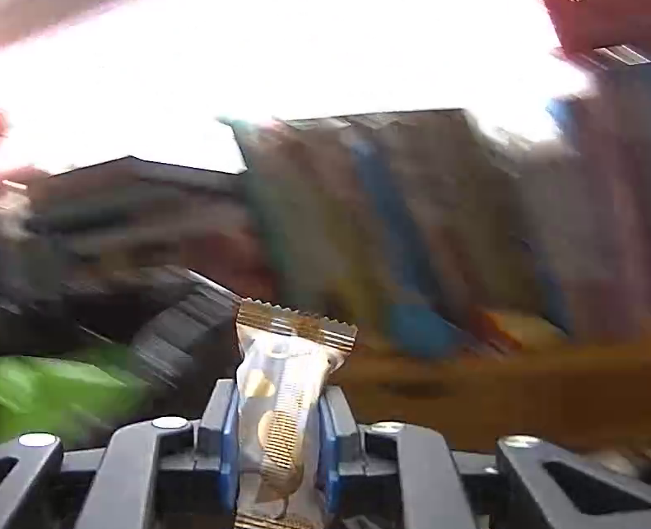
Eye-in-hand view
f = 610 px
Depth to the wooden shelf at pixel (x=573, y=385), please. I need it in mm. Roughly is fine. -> 469
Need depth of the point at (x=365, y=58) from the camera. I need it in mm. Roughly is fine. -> 638
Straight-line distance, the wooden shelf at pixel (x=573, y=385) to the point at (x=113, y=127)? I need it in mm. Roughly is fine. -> 639
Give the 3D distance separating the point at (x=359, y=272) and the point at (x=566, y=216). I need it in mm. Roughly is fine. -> 198
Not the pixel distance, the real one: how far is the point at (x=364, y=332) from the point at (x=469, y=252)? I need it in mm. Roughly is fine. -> 123
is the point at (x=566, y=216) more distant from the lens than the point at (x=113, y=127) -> no
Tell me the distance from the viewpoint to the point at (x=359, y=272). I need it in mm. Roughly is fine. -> 563
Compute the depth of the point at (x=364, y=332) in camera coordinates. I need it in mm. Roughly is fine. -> 569
